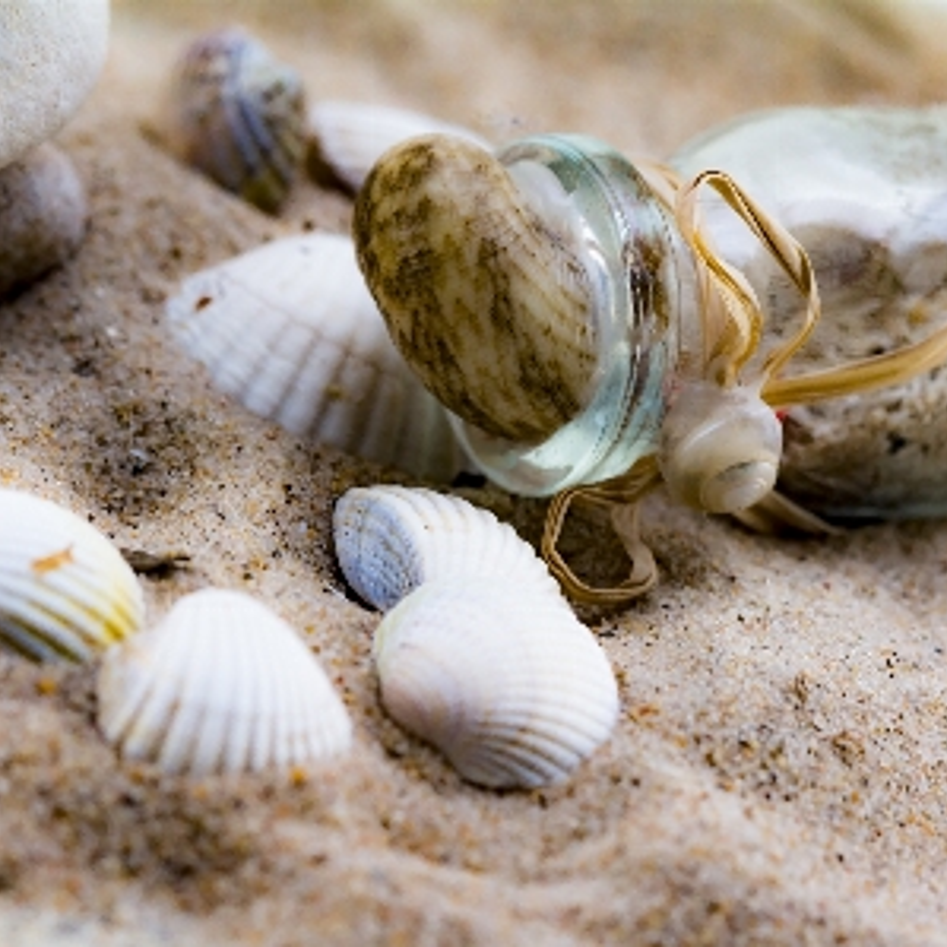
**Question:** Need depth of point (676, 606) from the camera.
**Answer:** Approximately 0.208 meters.

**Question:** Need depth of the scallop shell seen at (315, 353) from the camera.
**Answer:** Approximately 0.218 meters.

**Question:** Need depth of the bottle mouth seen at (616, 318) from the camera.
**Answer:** Approximately 0.198 meters.

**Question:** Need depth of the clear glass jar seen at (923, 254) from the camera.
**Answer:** Approximately 0.220 meters.

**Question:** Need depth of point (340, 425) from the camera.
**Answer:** Approximately 0.217 meters.

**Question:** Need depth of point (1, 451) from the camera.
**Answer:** Approximately 0.200 meters.

